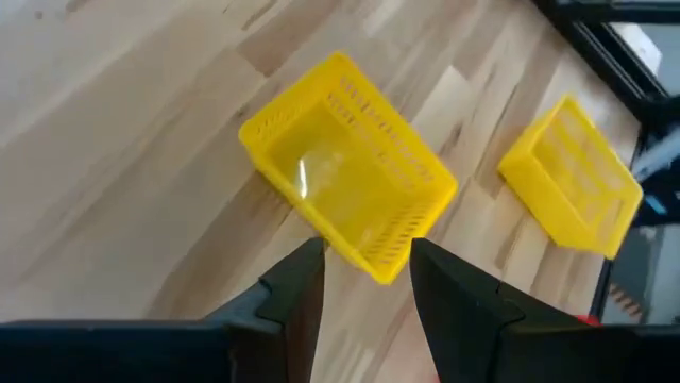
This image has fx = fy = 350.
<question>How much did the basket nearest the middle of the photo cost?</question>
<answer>Can't tell from the photo.</answer>
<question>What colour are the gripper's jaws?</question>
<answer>The gripper's jaws are black.</answer>
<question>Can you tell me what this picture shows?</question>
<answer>Two yellow plastic baskets sit on a wooden surface, with the dark jaws of a gripper in the foreground and a black frame at the upper right.</answer>
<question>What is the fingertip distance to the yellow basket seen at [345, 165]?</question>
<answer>The fingertips are 21.8cm from the yellow basket seen at [345, 165].</answer>
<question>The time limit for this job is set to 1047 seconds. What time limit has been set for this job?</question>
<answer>The time limit is 1047 seconds.</answer>
